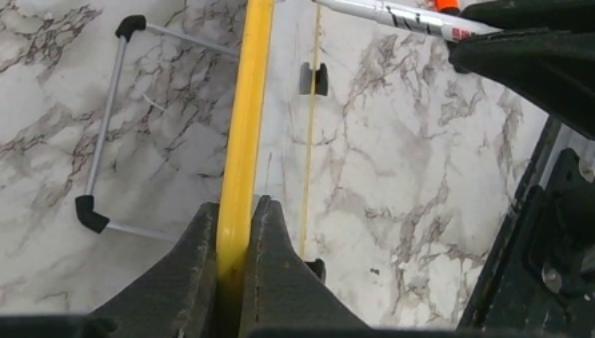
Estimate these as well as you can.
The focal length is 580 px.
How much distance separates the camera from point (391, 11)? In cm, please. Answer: Roughly 24.4cm
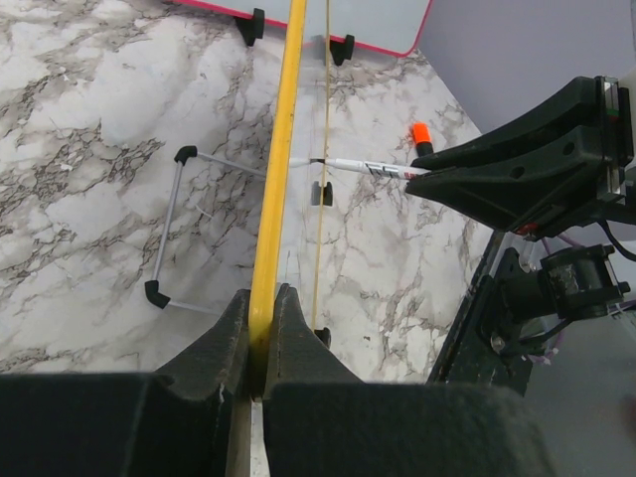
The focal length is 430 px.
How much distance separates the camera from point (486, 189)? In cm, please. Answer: Roughly 30.1cm
